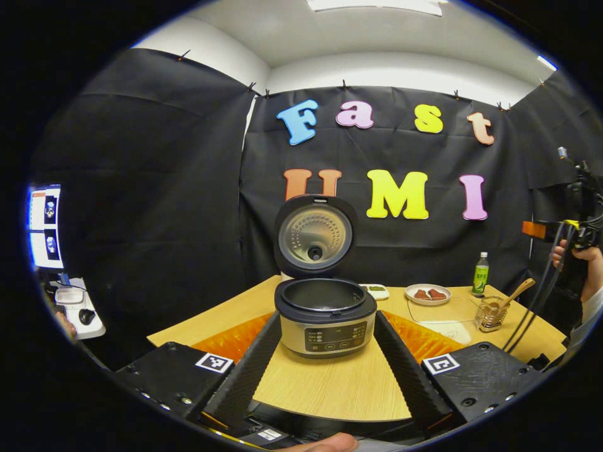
Q1. Tell me whether the spot at (269,247) is closer to the camera than the spot at (342,357). Answer yes or no.
A1. No

Q2. Need the closer of the spot at (177,218) and the spot at (341,290) to the camera.
A2. The spot at (341,290)

Q3. Find the depth of the spot at (303,261).
A3. Around 54.1 cm

Q4. Could you estimate how far the spot at (399,294) is from the camera?
A4. Around 73.1 cm

